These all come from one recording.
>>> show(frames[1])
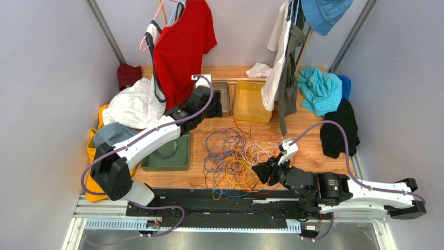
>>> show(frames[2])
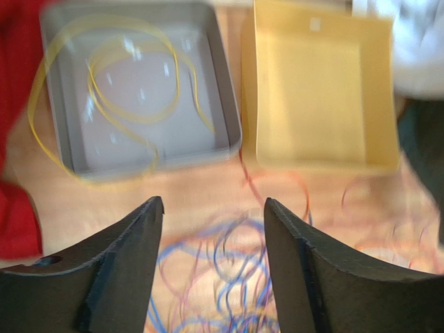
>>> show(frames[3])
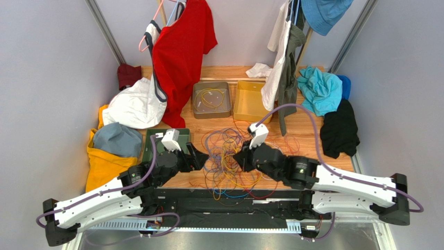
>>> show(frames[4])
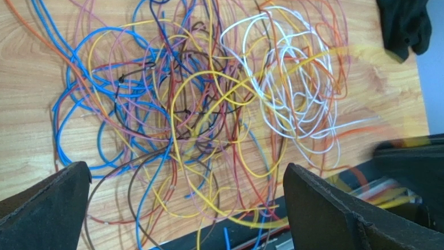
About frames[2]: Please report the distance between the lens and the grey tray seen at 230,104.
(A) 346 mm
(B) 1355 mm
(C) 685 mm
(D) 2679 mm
A
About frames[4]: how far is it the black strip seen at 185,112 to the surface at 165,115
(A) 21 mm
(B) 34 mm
A
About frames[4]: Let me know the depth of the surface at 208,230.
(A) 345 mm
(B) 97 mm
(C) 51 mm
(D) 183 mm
A
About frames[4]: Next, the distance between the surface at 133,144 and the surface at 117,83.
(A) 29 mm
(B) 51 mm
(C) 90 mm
B
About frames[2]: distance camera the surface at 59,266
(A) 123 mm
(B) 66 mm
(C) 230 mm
B
